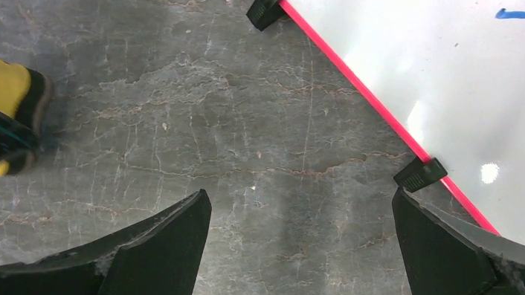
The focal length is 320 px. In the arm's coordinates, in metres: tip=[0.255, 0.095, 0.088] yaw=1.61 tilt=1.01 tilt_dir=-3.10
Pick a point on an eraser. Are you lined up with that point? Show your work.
Eraser: at (7, 86)
Where the gripper would land if lowered vertically: (304, 199)
Error right in the image ≈ -0.180 m
Error up in the image ≈ 0.069 m
Image right, in the arm's axes = (cos(yaw), sin(yaw)) = (cos(1.61), sin(1.61)) = (-0.039, 0.999)
Image up, in the arm's axes = (-sin(yaw), cos(yaw)) = (-0.999, -0.039)
Move = error right × image right + error up × image up = -0.180 × (-0.039, 0.999) + 0.069 × (-0.999, -0.039) = (-0.062, -0.183) m
Target = tip + move = (0.255, 0.095) + (-0.062, -0.183) = (0.193, -0.088) m
Length of the move = √((-0.062)² + (-0.183)²) = 0.193 m
Lined up (within 0.02 m)? 0.193 ≥ 0.02, so no
